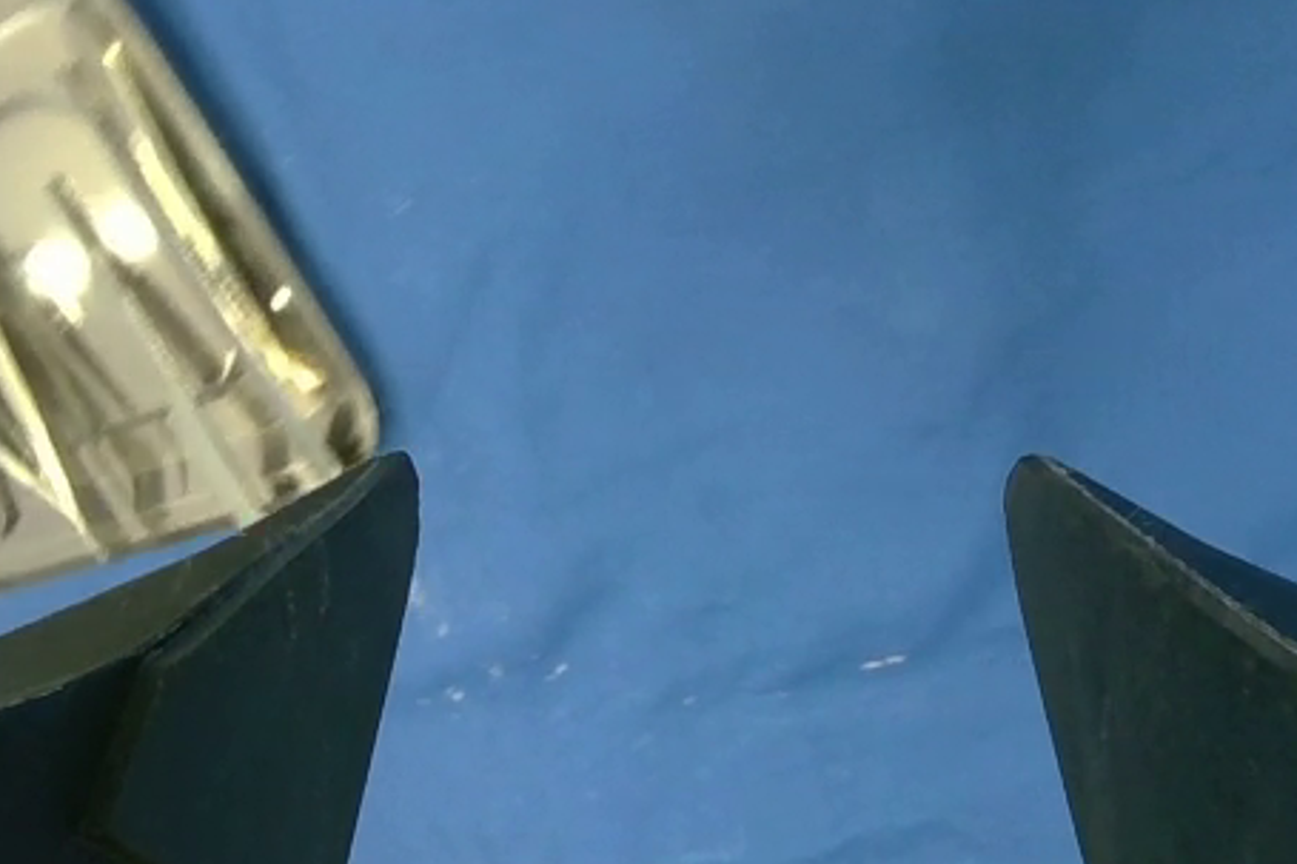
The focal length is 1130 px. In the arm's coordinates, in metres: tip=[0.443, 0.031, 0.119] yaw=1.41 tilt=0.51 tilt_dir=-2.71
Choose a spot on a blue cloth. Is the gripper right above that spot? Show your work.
Blue cloth: pixel (796, 86)
Spot straight below the gripper: (856, 229)
Offset right in the picture ≈ -0.014 m
Offset up in the picture ≈ 0.029 m
Picture right, in the arm's axes = (cos(yaw), sin(yaw)) = (cos(1.41), sin(1.41)) = (0.160, 0.987)
Picture up, in the arm's axes = (-sin(yaw), cos(yaw)) = (-0.987, 0.160)
Move = offset right * picture right + offset up * picture up = -0.014 * (0.160, 0.987) + 0.029 * (-0.987, 0.160) = (-0.031, -0.009) m
Goal = tip + move = (0.443, 0.031) + (-0.031, -0.009) = (0.412, 0.022) m
Distance to move = sqrt((-0.031)^2 + (-0.009)^2) = 0.032 m
Lined up (within 0.02 m)? 0.032 >= 0.02, so no
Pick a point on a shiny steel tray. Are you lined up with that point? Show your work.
Shiny steel tray: pixel (66, 360)
Spot straight below the gripper: (856, 229)
Offset right in the picture ≈ -0.225 m
Offset up in the picture ≈ -0.063 m
Picture right, in the arm's axes = (cos(yaw), sin(yaw)) = (cos(1.41), sin(1.41)) = (0.160, 0.987)
Picture up, in the arm's axes = (-sin(yaw), cos(yaw)) = (-0.987, 0.160)
Move = offset right * picture right + offset up * picture up = -0.225 * (0.160, 0.987) + (-0.063) * (-0.987, 0.160) = (0.026, -0.232) m
Goal = tip + move = (0.443, 0.031) + (0.026, -0.232) = (0.469, -0.201) m
Distance to move = sqrt(0.026^2 + (-0.232)^2) = 0.233 m
Lined up (within 0.02 m)? 0.233 >= 0.02, so no
